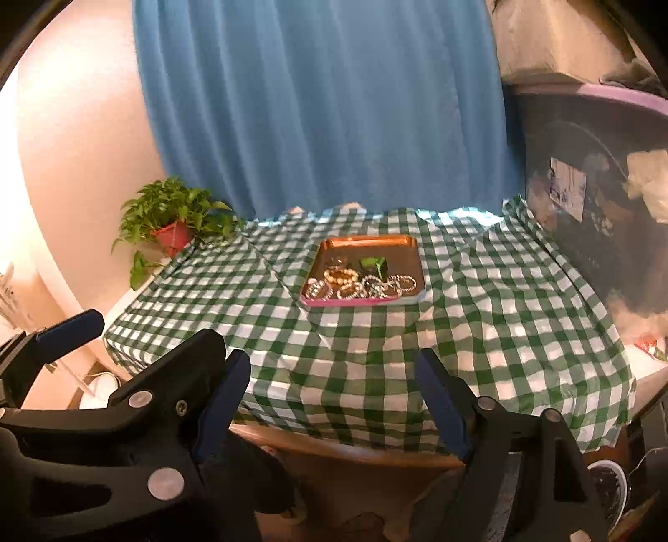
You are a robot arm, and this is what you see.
farther of the point at (244,292) and the point at (190,384) = the point at (244,292)
more remote of the point at (247,98) and the point at (231,150) = the point at (231,150)
the point at (222,385) distance to camera = 7.7 centimetres
the point at (246,73) camera range = 57.6 centimetres
measured depth of the point at (198,86) = 57.8 centimetres
spatial distance the point at (222,385) to the point at (190,384) = 1.5 centimetres
